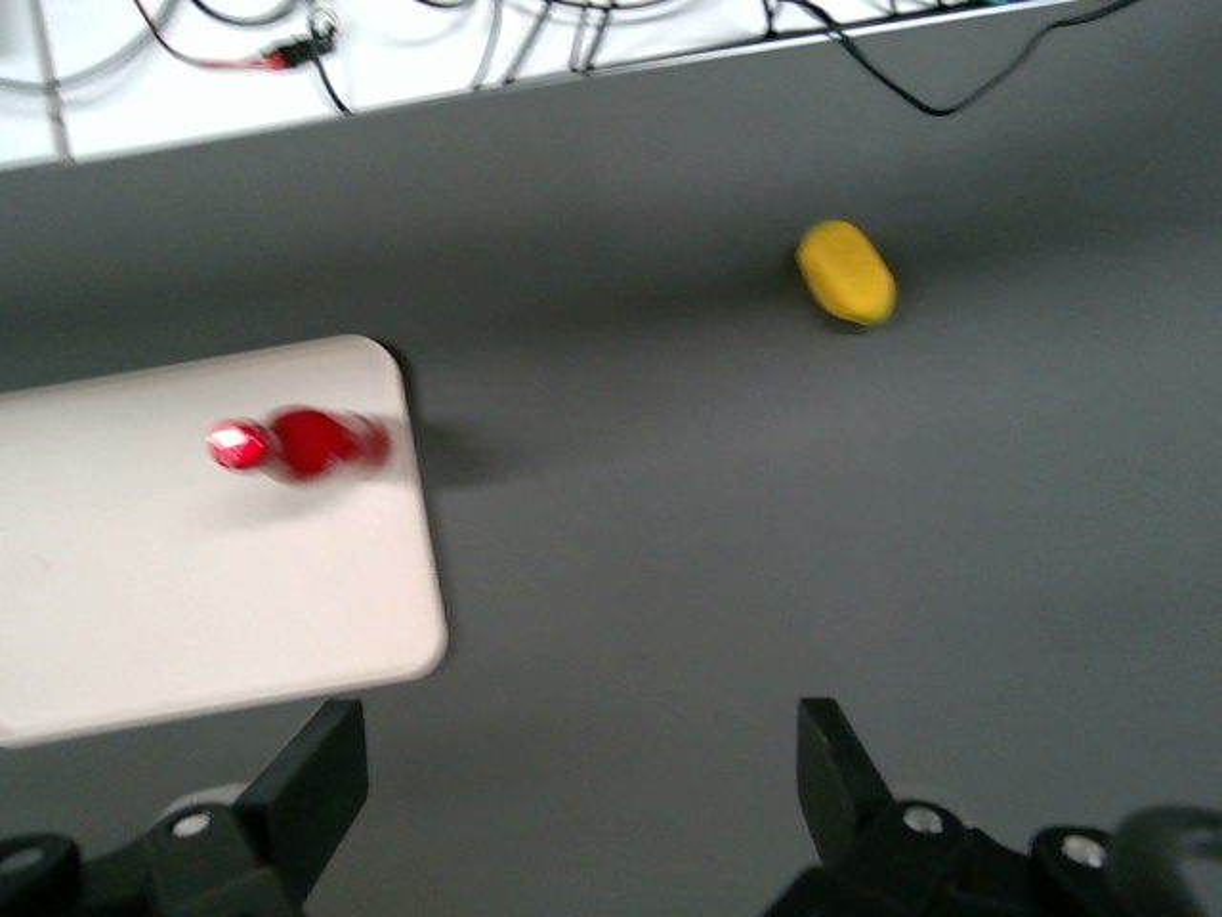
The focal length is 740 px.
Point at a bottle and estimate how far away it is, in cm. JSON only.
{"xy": [302, 444], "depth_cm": 43.9}
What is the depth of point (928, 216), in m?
0.584
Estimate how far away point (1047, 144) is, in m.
0.585
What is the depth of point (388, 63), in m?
0.582
